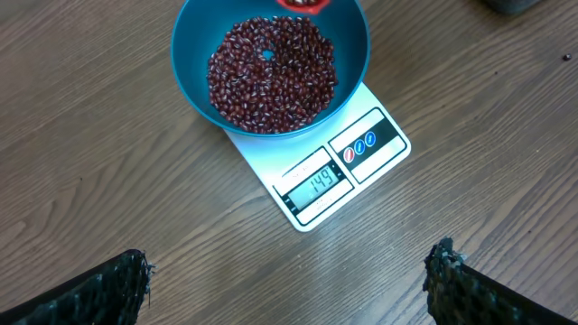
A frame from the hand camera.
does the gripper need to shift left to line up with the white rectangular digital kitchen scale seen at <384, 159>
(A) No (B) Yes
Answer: (A) No
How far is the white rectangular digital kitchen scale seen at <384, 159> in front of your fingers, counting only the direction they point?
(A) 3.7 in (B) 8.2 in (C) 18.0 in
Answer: (B) 8.2 in
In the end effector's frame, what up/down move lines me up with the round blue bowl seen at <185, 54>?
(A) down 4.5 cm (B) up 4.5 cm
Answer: (B) up 4.5 cm
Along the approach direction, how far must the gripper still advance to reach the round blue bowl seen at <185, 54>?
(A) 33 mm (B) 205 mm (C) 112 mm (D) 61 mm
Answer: (B) 205 mm
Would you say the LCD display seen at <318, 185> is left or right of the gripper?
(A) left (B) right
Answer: (B) right
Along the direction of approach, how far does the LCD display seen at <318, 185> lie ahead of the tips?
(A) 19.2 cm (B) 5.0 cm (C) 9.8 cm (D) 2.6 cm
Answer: (A) 19.2 cm
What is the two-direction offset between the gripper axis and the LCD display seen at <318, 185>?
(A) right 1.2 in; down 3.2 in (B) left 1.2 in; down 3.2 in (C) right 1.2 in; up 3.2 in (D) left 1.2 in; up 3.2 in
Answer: (A) right 1.2 in; down 3.2 in
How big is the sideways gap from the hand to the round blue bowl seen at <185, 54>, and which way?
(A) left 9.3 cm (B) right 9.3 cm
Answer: (A) left 9.3 cm
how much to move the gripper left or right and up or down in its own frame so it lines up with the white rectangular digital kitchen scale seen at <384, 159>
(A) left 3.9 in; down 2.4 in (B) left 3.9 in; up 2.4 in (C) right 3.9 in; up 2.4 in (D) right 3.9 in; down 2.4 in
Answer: (D) right 3.9 in; down 2.4 in
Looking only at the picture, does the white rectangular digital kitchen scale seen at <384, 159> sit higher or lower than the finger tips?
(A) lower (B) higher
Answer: (B) higher
